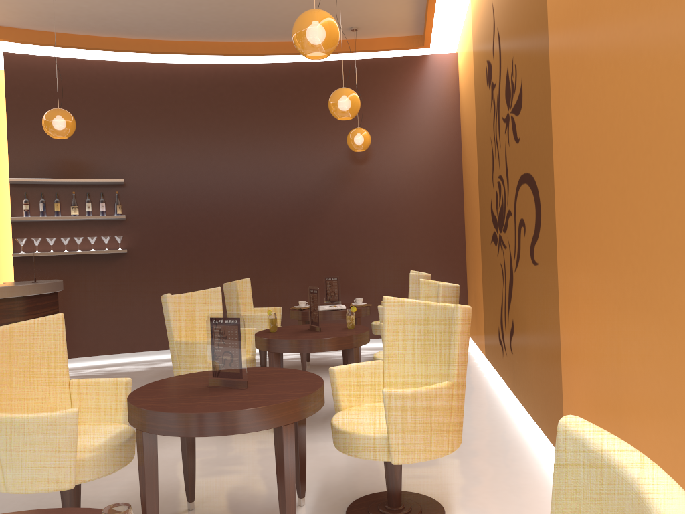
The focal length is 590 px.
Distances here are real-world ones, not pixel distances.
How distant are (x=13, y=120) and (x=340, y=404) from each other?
607 centimetres

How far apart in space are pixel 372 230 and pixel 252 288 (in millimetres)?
1759

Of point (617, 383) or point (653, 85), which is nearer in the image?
point (653, 85)

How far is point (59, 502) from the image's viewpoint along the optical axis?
3.17 metres

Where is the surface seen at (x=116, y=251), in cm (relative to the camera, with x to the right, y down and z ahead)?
(-276, -7, 725)

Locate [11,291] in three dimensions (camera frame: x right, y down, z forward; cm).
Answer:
(-281, 29, 503)

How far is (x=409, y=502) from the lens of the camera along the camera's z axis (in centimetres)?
293

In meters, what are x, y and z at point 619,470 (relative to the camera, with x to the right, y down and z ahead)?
(0.34, 0.26, 0.73)

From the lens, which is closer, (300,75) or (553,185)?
(553,185)

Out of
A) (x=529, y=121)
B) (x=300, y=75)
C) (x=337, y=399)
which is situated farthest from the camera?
(x=300, y=75)

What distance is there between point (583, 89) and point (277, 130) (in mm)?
5672

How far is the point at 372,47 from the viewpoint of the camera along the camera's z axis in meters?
7.65

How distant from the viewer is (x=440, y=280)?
25.5ft

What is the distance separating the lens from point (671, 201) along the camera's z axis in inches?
70.6

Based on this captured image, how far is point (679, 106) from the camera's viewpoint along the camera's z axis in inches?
67.5

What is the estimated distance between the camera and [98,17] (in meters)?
6.62

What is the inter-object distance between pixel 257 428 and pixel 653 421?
4.66 ft

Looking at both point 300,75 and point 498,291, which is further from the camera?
point 300,75

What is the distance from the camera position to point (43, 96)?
7195 mm

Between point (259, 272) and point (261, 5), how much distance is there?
326 cm

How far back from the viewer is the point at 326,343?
4096mm

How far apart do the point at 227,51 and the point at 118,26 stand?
1319mm

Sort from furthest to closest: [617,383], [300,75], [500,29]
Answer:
[300,75] → [500,29] → [617,383]
